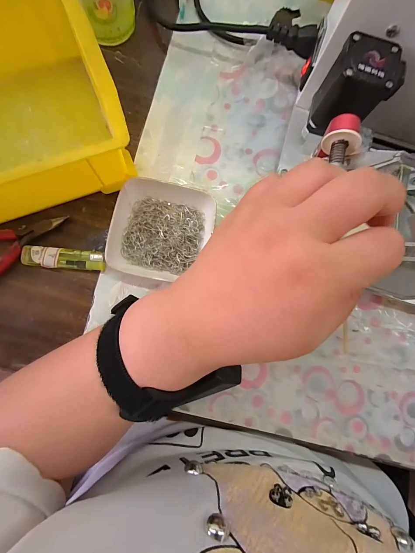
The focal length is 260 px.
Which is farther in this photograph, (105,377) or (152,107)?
(152,107)

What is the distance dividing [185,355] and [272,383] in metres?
0.162

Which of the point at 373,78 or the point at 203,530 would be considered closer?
the point at 203,530

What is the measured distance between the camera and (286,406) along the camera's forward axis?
0.261 m

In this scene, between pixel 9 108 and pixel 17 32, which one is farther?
pixel 9 108

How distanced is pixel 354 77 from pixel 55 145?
11.37 inches

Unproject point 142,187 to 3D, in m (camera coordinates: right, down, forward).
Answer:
(-0.067, -0.092, 0.264)

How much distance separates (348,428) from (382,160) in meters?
0.253

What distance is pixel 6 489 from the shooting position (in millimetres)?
153

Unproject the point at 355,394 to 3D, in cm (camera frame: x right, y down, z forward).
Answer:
(15.3, 12.2, 26.5)

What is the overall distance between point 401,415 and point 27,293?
0.402 m

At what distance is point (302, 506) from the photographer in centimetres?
17.9

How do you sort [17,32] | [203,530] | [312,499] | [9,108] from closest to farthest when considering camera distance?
[203,530], [312,499], [17,32], [9,108]

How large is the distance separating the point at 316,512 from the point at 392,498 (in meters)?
0.247

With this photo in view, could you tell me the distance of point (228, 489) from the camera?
17.5cm

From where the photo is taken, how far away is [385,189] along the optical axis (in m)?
0.106

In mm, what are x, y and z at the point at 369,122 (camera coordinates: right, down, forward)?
(179, -170, 283)

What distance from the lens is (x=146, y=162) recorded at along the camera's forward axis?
0.930 feet

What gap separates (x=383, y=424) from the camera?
0.865ft

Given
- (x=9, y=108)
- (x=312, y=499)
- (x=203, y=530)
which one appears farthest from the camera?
(x=9, y=108)

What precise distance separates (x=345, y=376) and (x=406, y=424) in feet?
0.260

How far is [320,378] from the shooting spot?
0.267 metres

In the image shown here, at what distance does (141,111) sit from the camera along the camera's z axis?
0.970 feet
